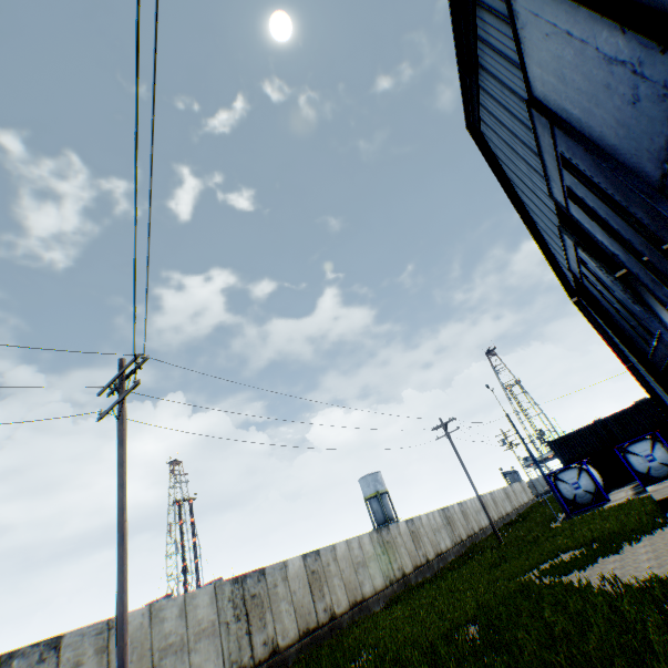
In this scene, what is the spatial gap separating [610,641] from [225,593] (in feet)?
40.7

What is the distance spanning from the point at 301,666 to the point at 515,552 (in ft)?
40.2

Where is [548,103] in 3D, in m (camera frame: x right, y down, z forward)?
(5.40, -5.78, 8.71)

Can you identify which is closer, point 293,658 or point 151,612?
point 151,612

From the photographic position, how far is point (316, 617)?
52.4 feet

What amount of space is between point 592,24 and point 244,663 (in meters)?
19.7

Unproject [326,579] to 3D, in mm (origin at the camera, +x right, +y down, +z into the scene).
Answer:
(-344, 12015, 17497)

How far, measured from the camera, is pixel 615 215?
908 centimetres

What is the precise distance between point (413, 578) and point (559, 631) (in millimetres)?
17763

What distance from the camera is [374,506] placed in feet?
187

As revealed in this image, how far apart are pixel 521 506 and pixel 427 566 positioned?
32.6 metres

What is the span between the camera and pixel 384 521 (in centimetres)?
5555

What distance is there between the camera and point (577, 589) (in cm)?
933

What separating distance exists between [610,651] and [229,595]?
12.6 m

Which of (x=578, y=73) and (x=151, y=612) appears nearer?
(x=578, y=73)

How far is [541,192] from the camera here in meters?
14.3

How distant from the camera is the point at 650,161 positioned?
21.7 feet

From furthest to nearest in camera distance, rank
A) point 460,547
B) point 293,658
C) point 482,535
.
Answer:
point 482,535, point 460,547, point 293,658

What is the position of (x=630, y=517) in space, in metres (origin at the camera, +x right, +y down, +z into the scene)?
(12.68, 7.82, 14.96)

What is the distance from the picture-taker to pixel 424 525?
2720 cm

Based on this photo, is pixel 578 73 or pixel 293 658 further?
pixel 293 658

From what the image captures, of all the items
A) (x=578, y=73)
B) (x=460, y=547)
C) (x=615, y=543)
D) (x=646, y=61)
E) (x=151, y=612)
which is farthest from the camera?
(x=460, y=547)

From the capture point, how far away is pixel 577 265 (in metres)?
15.8
